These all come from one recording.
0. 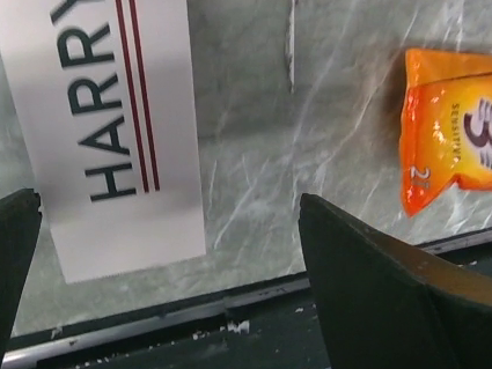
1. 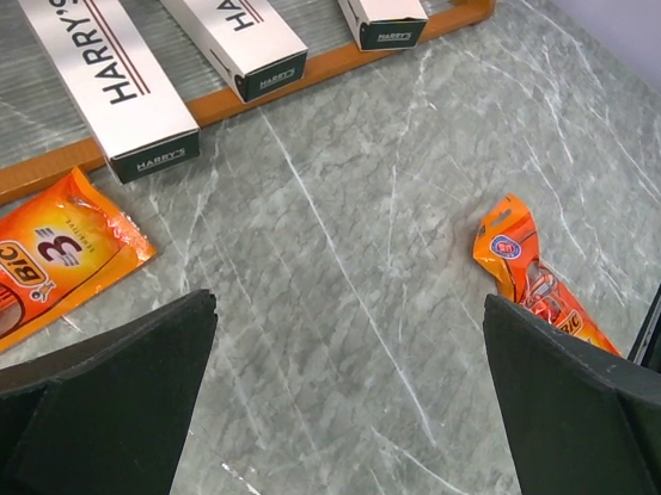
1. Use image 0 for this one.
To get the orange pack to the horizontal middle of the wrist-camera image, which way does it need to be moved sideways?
Left.
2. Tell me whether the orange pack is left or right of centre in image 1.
Left.
